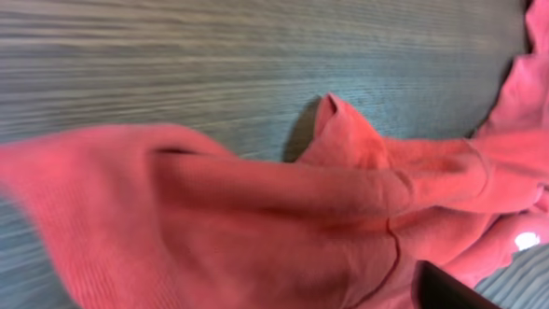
Question: How far left or right of the fingertips is the red cloth at [208, 243] in cm? Digits only. Positive means right.
Answer: -3.1

Question: How much reach is still needed along the approach axis to get level with the red cloth at [208, 243] in cm? Digits only.
Answer: 1.2

